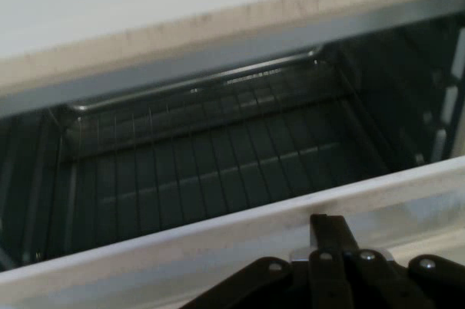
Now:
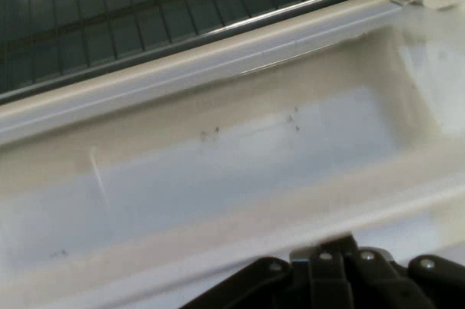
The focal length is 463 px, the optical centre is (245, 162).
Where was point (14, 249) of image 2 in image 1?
out of view
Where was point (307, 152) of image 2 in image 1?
out of view
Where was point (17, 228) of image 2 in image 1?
out of view
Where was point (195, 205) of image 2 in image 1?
out of view
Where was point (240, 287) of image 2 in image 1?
on the gripper
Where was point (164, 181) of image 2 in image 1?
out of view
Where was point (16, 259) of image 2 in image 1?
out of view
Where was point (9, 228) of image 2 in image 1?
out of view
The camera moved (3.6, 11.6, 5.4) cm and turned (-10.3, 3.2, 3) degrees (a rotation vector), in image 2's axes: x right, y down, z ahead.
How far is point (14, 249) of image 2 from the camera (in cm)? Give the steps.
Same point in image 1: out of view, so can't triangulate
Depth by eye ≈ 31.9 cm
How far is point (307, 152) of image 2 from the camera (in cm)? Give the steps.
Same point in image 1: out of view, so can't triangulate
Depth by eye ≈ 33.6 cm
